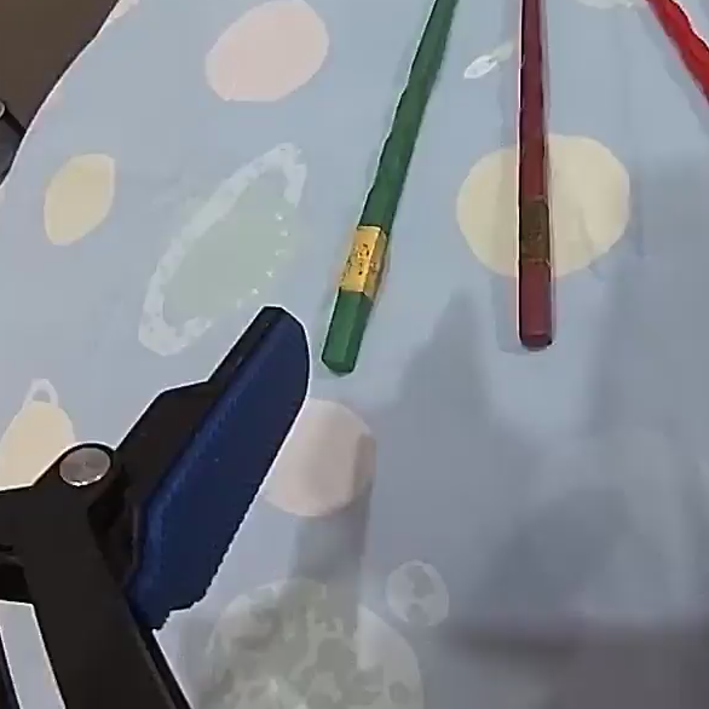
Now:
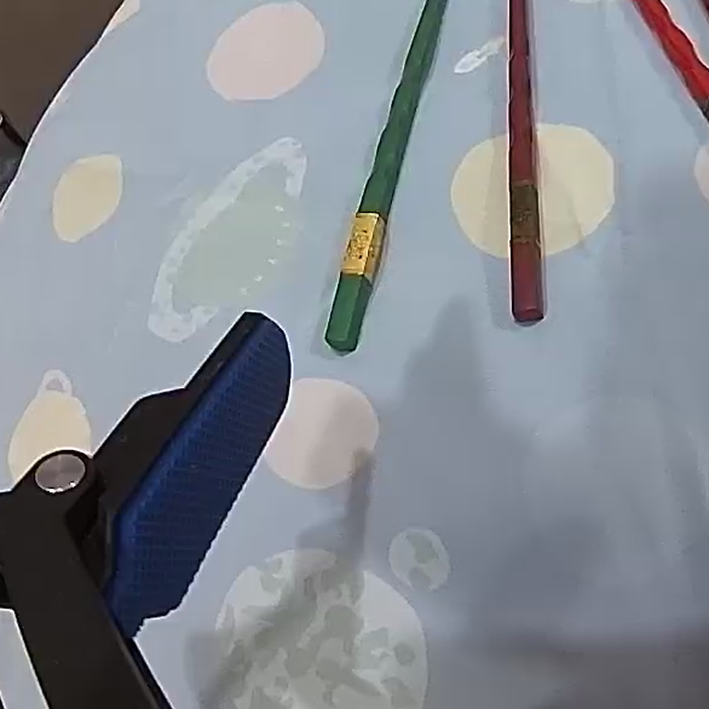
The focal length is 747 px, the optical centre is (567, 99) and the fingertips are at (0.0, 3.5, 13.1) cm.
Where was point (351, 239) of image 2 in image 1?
[351, 253]
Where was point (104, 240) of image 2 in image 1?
[95, 243]
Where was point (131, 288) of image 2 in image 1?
[121, 296]
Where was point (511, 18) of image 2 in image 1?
[523, 22]
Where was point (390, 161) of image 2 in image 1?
[393, 171]
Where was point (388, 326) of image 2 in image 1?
[388, 346]
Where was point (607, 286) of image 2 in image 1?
[619, 308]
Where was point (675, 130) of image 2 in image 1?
[694, 144]
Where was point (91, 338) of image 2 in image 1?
[79, 346]
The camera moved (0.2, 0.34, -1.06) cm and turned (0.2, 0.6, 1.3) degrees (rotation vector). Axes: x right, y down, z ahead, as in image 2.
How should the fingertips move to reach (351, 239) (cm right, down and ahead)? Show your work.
Match in image 1: (351, 253)
Lens distortion: small
Corrected for the turn = (351, 253) rotated by (-0.2, -0.6, -1.3) degrees = (346, 261)
Disparity in y = 261 − 239 = 22 px
Pixels from centre = 261 − 99 = 162 px
Depth = (focal length × move down − pixels from centre × move ahead) ÷ disparity = (747 × 0.34 − 162 × (-1.06)) ÷ 22 = (253.98 − (-171.72)) ÷ 22 = 425.7 ÷ 22 = 19.3 cm
Right of the camera ≈ -5.9 cm
Down from the camera ≈ 3.8 cm
Offset = (right, down, depth) − fingertips = (-5.9, 3.8, 19.3) − (0.0, 3.5, 13.1) = (-5.9, 0.3, 6.2) cm
Would closing now pinch that exact spot? no
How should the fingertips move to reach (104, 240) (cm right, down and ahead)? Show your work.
Match in image 1: (95, 243)
Lens distortion: too large to triangulate
Depth by eye ≈ 20.3 cm
Right of the camera ≈ -14.8 cm
Down from the camera ≈ 4.5 cm
Offset = (right, down, depth) − fingertips = (-14.8, 4.5, 20.3) − (0.0, 3.5, 13.1) = (-14.8, 1.0, 7.2) cm
Would closing now pinch that exact spot? no
